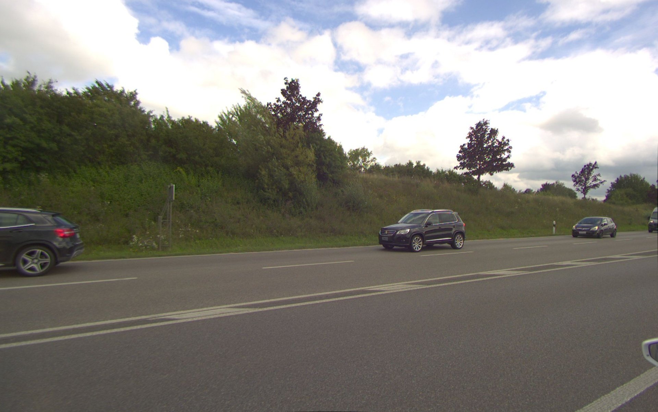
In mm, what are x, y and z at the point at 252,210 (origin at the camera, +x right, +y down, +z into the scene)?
(-4128, 107, 17702)

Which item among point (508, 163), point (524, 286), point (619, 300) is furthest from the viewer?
point (508, 163)

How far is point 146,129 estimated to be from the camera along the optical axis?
18155 millimetres

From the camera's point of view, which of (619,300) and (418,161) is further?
(418,161)

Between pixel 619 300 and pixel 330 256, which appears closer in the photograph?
pixel 619 300

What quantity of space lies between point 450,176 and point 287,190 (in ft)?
80.7

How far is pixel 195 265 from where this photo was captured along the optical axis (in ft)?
29.7

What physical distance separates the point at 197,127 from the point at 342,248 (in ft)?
35.0

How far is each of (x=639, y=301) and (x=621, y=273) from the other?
3.50 meters

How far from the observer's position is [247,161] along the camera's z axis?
73.2ft

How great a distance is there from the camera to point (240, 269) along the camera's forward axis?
861 centimetres

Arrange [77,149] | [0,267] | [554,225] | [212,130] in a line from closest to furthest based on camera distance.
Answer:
[0,267] < [77,149] < [212,130] < [554,225]

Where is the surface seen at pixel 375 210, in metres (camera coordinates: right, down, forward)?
(2.95, 0.11, 22.80)

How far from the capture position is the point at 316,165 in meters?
23.5

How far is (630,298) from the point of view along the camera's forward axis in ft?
20.6

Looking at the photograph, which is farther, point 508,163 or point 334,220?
point 508,163

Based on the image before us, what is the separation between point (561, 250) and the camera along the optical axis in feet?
44.8

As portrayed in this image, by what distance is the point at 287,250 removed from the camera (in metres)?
12.9

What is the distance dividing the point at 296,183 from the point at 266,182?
1.78 metres

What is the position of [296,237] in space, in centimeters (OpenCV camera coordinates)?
(-179, 140, 1707)

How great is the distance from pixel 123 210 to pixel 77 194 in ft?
6.35

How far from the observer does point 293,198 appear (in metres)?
19.6

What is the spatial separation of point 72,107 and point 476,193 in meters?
31.4
